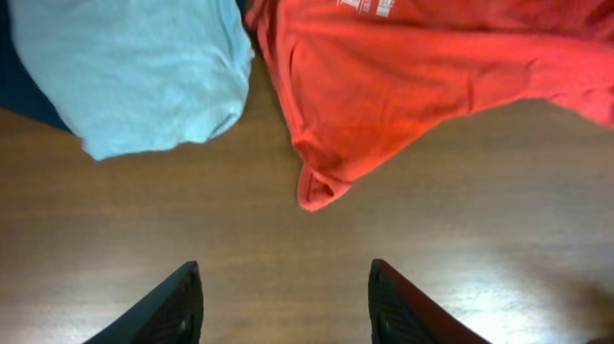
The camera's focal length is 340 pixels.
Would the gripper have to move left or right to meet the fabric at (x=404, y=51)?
Right
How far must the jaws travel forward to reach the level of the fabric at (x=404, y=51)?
13.8 inches
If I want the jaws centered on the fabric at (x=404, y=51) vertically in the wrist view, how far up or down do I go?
Up: 0.5 inches
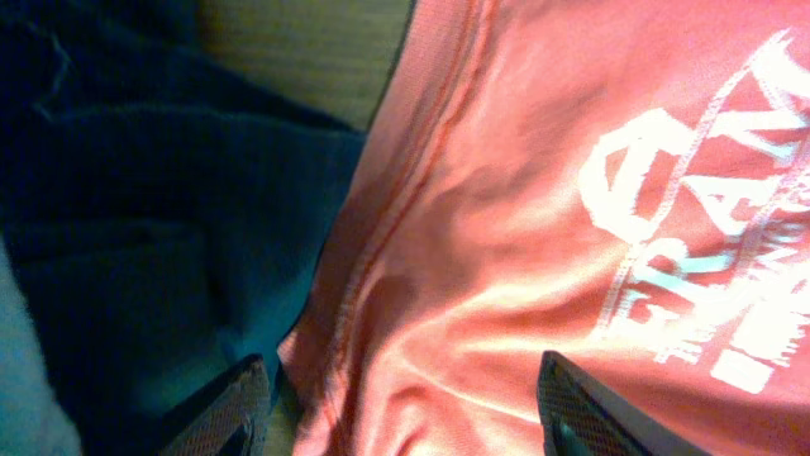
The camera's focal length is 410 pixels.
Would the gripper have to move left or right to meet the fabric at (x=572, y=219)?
Right
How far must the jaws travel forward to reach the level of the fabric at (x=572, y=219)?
1.9 inches
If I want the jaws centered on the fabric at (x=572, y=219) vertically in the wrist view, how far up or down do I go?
Up: 0.7 inches
